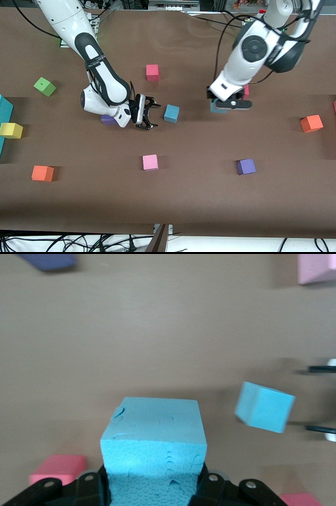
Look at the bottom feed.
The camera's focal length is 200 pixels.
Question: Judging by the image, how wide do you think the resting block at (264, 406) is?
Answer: 8.4 centimeters

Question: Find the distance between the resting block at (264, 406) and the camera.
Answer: 30.0 centimeters

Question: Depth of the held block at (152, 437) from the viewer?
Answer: 11.3 centimeters

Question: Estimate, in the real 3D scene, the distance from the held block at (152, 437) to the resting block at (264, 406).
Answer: 24.0 centimeters

